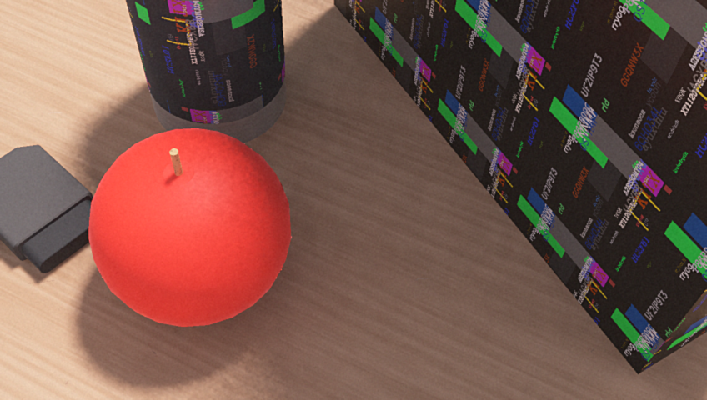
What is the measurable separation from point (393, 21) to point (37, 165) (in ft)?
0.490

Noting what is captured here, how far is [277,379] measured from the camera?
27.3cm

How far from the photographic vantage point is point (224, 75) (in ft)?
0.969

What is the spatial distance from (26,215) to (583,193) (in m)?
0.195

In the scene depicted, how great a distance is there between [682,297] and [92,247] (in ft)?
0.587

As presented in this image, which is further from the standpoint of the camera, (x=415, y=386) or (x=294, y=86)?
(x=294, y=86)

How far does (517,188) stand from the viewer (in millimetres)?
298

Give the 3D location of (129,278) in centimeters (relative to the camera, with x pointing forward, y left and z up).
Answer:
(24.5, 6.7, -2.4)

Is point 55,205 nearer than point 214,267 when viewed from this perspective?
No

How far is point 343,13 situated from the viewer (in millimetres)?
372

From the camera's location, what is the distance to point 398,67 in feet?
1.128

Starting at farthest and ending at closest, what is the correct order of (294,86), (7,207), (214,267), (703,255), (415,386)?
1. (294,86)
2. (7,207)
3. (415,386)
4. (214,267)
5. (703,255)

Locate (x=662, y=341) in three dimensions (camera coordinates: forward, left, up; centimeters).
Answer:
(25.6, -9.7, -4.4)

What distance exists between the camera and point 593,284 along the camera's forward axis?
0.914 ft

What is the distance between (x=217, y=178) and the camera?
24.7cm

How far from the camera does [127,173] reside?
0.818ft

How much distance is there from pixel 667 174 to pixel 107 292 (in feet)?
0.624
